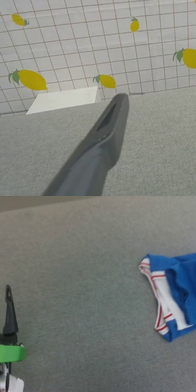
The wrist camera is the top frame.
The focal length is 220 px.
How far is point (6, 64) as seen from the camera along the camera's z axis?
2.902 feet

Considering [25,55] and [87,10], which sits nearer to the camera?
[87,10]

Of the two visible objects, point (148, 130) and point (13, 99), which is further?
point (13, 99)

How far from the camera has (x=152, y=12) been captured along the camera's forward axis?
74.2 centimetres

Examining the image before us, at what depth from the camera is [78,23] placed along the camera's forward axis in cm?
78.7

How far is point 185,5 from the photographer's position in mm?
717

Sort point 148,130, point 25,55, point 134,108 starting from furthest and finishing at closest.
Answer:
point 25,55 > point 134,108 > point 148,130

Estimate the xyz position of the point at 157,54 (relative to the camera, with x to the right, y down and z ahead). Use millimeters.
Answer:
(218, -166, 818)

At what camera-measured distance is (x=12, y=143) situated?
326 mm

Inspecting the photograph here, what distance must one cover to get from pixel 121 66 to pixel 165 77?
0.182 meters

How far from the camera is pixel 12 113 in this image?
0.994 meters

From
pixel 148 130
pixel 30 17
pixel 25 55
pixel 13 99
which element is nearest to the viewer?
pixel 148 130

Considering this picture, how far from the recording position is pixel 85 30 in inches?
31.39

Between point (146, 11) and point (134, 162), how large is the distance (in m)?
0.640

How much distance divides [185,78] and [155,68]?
0.133 m

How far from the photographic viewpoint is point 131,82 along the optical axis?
890 mm

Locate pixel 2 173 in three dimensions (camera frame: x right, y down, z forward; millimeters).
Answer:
(-98, 79, 275)

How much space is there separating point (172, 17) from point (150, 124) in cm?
59.4

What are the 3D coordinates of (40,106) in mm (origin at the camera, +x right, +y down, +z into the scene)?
(-192, 28, 865)

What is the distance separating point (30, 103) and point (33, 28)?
29.8 cm

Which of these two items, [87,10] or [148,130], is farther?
[87,10]

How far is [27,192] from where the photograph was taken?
0.239 m
